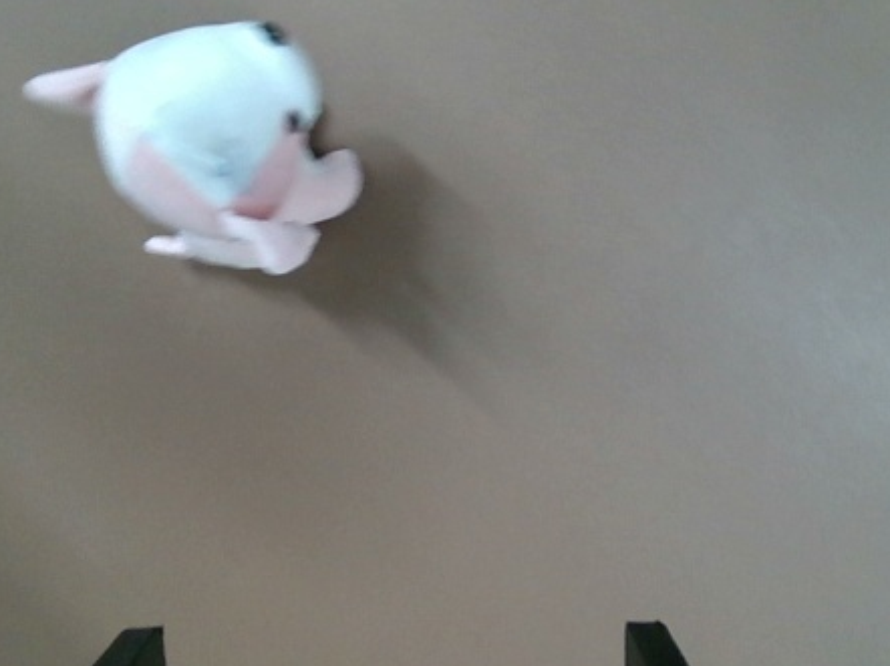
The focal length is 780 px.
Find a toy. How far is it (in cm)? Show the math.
Location: (204, 109)
Opposite edges: (130, 200), (309, 63)
Span in pixels = √((309 − 130)² + (200 − 63)²) = 225 px
True span ≈ 11.3 cm
Depth = focal length × true span / span in pixels = 780 × 11.3 / 225 = 39.2 cm
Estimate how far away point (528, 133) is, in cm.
48.3
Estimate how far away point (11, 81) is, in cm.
55.2
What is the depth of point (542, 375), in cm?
50.8
